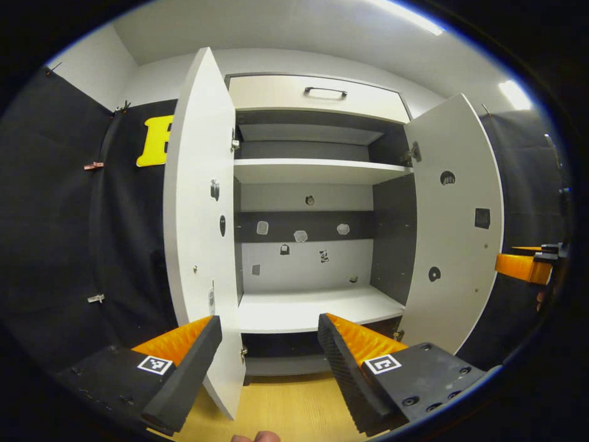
Query: Determine whether the closed top drawer located at column 317, row 96 or the spot at column 311, row 200 is closer to the camera. Reply in plain English.
Result: It looks like the closed top drawer located at column 317, row 96 is nearer.
Query: Can you tell if the spot at column 418, row 226 is more than 30 cm away from the camera?
Result: Yes.
Query: Would the spot at column 358, row 184 be more than 200 cm from the camera in this shot?
Result: No.
Query: Is it the spot at column 212, row 237 or the spot at column 364, row 271 that's closer to the camera? Reply in plain English.
Result: Pretty sure it's the spot at column 212, row 237.
Query: At what distance from the camera does the spot at column 135, row 194 appear? Reply in plain English.
Result: It's about 68.9 cm away.
Query: Please report the distance between the lens and the spot at column 368, row 268. Reply in plain English.
Result: I'd say 77.4 cm.
